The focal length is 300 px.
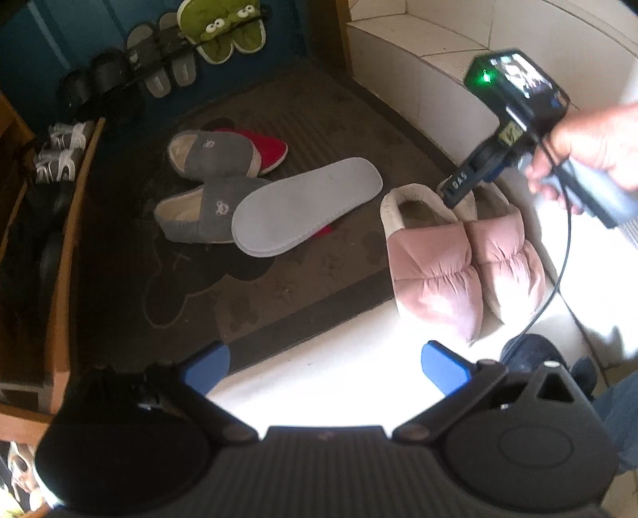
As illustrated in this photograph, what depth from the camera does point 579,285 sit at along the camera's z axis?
0.326 meters

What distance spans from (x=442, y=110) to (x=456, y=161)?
0.106m

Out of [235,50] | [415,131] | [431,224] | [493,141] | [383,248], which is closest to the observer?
[493,141]

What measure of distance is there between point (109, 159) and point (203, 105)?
0.373 meters

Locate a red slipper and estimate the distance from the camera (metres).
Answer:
[271, 145], 0.553 metres

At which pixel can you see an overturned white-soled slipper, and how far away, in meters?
[303,207], 0.453 meters

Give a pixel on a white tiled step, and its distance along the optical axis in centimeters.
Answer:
(418,79), 46.8 centimeters

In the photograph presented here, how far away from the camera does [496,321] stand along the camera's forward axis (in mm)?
382

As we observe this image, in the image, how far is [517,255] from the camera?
1.156ft

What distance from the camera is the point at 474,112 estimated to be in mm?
385

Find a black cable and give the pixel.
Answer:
(570, 231)

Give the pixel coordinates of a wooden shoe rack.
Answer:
(65, 279)

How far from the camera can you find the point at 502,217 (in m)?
0.353

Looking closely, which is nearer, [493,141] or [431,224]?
[493,141]

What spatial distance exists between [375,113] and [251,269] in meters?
0.455

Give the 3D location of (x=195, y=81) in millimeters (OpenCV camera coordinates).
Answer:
(-403, -593, 708)

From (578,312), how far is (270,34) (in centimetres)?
103.4

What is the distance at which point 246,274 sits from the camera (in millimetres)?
472

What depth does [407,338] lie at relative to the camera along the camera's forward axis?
0.394 meters

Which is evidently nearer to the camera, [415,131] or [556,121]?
[556,121]

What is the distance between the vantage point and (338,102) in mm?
651

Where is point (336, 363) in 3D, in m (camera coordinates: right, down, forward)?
(0.013, 0.123, 0.395)
